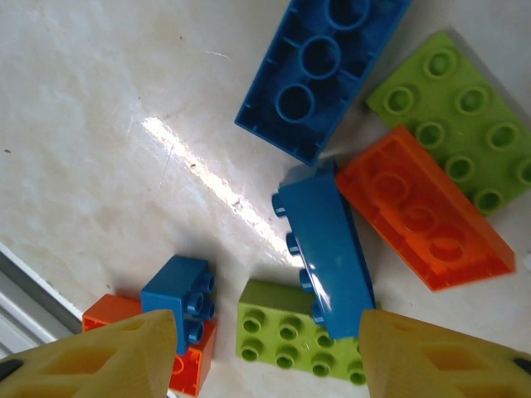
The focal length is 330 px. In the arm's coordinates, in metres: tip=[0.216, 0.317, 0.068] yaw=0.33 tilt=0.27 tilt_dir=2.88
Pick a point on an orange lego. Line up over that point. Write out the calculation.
Orange lego: at (395, 184)
Going straight down, the gripper lands at: (295, 241)
Offset right in the image: about 0.038 m
Offset up in the image: about 0.033 m
Image right, in the arm's axes = (cos(yaw), sin(yaw)) = (cos(0.33), sin(0.33)) = (0.946, 0.324)
Image up, in the arm's axes = (-sin(yaw), cos(yaw)) = (-0.324, 0.946)
Move = offset right * image right + offset up * image up = 0.038 * (0.946, 0.324) + 0.033 * (-0.324, 0.946) = (0.025, 0.044) m
Target = tip + move = (0.216, 0.317) + (0.025, 0.044) = (0.241, 0.361) m
Length of the move = sqrt(0.025^2 + 0.044^2) = 0.051 m
Lined up before the move (within 0.02 m)? 0.051 >= 0.02, so no
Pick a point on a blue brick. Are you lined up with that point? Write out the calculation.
Blue brick: at (327, 46)
Going straight down, the gripper lands at: (295, 241)
Offset right in the image: about 0.011 m
Offset up in the image: about 0.079 m
Image right, in the arm's axes = (cos(yaw), sin(yaw)) = (cos(0.33), sin(0.33)) = (0.946, 0.324)
Image up, in the arm's axes = (-sin(yaw), cos(yaw)) = (-0.324, 0.946)
Move = offset right * image right + offset up * image up = 0.011 * (0.946, 0.324) + 0.079 * (-0.324, 0.946) = (-0.015, 0.078) m
Target = tip + move = (0.216, 0.317) + (-0.015, 0.078) = (0.201, 0.395) m
Length of the move = sqrt((-0.015)^2 + 0.078^2) = 0.079 m
Lined up (within 0.02 m)? 0.079 >= 0.02, so no
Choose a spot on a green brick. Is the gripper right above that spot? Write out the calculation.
Green brick: at (437, 95)
Going straight down, the gripper lands at: (295, 241)
Offset right in the image: about 0.048 m
Offset up in the image: about 0.063 m
Image right, in the arm's axes = (cos(yaw), sin(yaw)) = (cos(0.33), sin(0.33)) = (0.946, 0.324)
Image up, in the arm's axes = (-sin(yaw), cos(yaw)) = (-0.324, 0.946)
Move = offset right * image right + offset up * image up = 0.048 * (0.946, 0.324) + 0.063 * (-0.324, 0.946) = (0.025, 0.075) m
Target = tip + move = (0.216, 0.317) + (0.025, 0.075) = (0.241, 0.392) m
Length of the move = sqrt(0.025^2 + 0.075^2) = 0.079 m
Lined up (within 0.02 m)? 0.079 >= 0.02, so no
